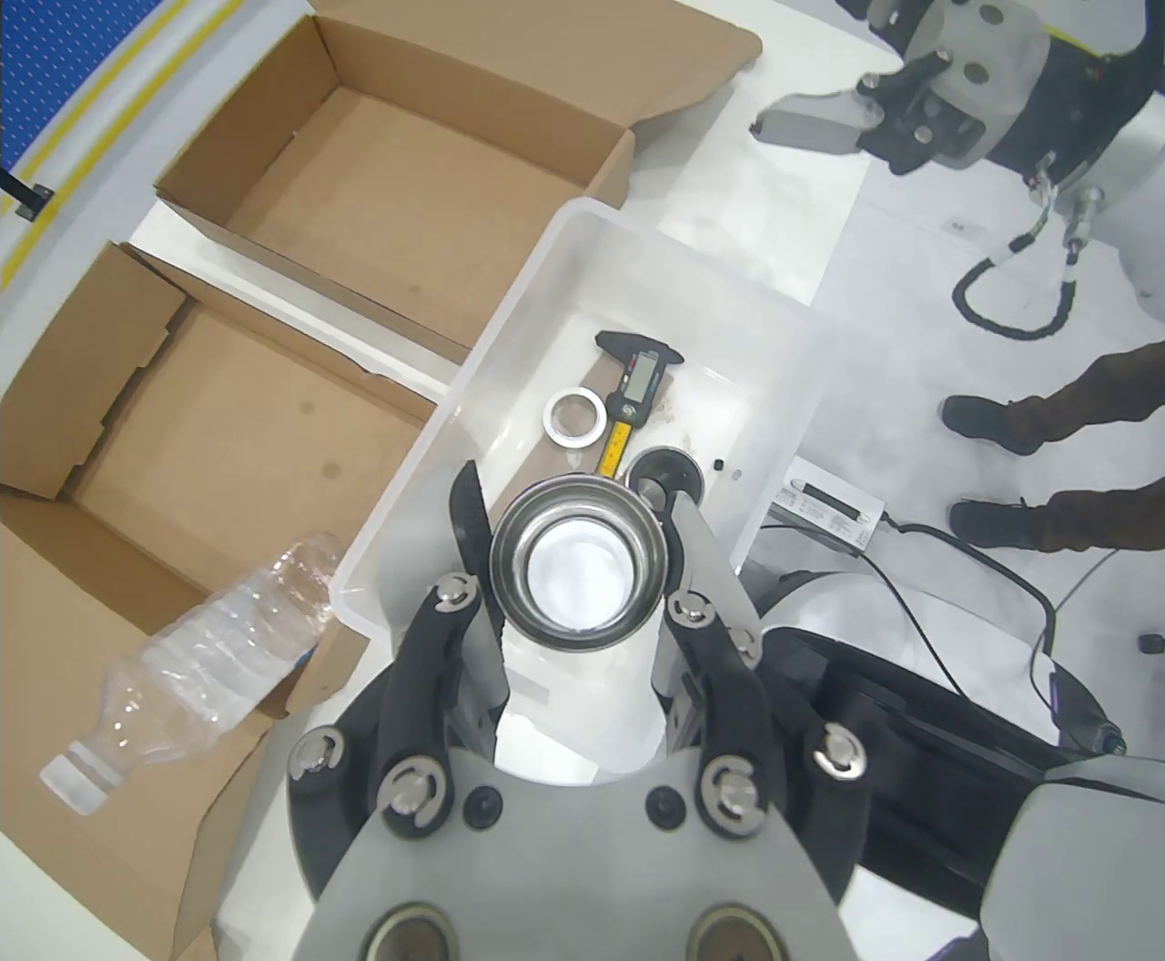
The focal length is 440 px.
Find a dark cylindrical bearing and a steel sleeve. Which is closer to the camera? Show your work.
Dark cylindrical bearing: pixel (670, 474), depth: about 29.1 cm
Steel sleeve: pixel (575, 567), depth: about 10.9 cm
Comparison: 10.9 < 29.1
Closer to the camera: steel sleeve
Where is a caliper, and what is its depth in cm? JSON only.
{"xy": [637, 383], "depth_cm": 33.8}
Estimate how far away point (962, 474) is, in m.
1.054
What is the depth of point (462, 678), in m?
0.085
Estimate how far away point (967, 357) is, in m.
1.107
